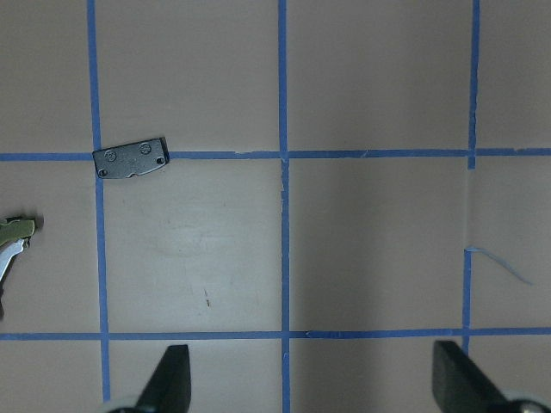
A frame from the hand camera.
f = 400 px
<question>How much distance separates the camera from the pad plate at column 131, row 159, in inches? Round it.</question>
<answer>The depth is 20 inches.</answer>
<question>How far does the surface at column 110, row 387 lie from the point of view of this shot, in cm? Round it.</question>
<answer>It's roughly 54 centimeters from the lens.</answer>
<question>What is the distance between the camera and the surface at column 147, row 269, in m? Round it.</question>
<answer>Maybe 0.53 meters.</answer>
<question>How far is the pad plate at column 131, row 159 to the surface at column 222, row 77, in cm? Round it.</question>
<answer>I'd say 16 centimeters.</answer>
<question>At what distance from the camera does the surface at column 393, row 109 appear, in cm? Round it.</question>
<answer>It's 51 centimeters away.</answer>
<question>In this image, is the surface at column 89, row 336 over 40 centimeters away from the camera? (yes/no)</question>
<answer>Yes</answer>
